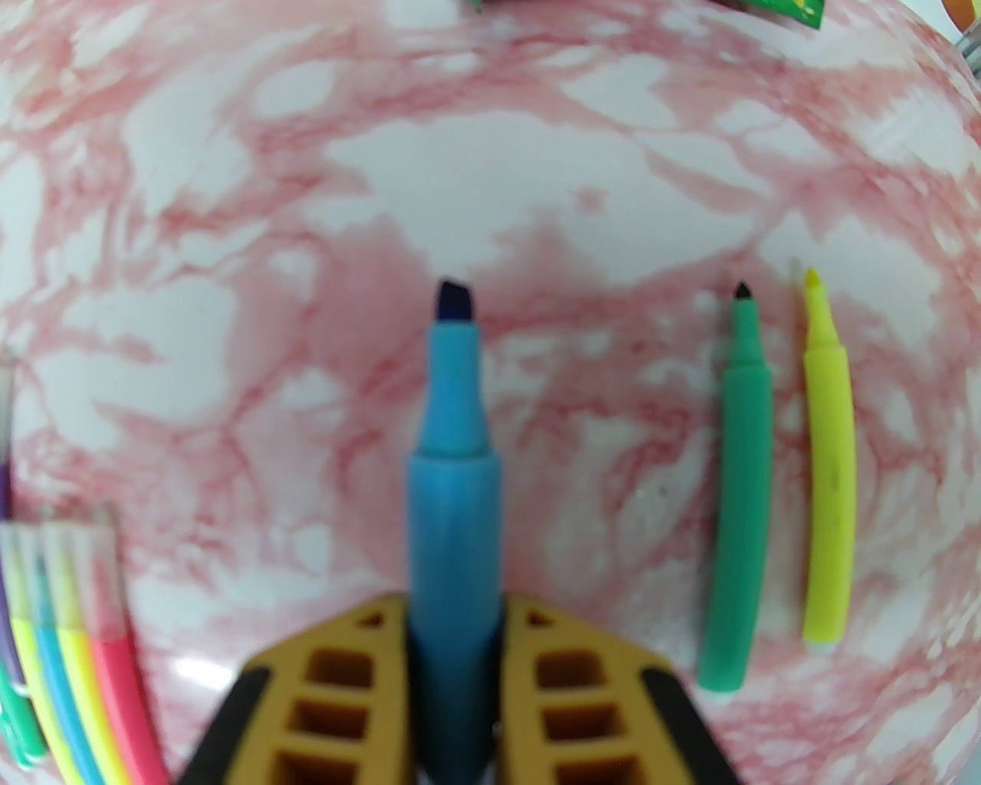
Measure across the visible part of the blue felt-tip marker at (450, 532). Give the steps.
Real size ~ 1.4 cm
Edges: (408, 532), (501, 532)
Size in pixels = 501 - 408 = 93 px
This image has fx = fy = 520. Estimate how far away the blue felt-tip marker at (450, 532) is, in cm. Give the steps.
Depth = focal length * real size / size in pixels = 520 * 1.4 / 93 = 7.8 cm
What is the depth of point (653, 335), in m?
0.132
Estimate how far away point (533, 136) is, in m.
0.141
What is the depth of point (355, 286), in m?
0.135
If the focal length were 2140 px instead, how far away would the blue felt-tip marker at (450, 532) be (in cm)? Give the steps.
Depth = focal length * real size / size in pixels = 2140 * 1.4 / 93 = 32.2 cm
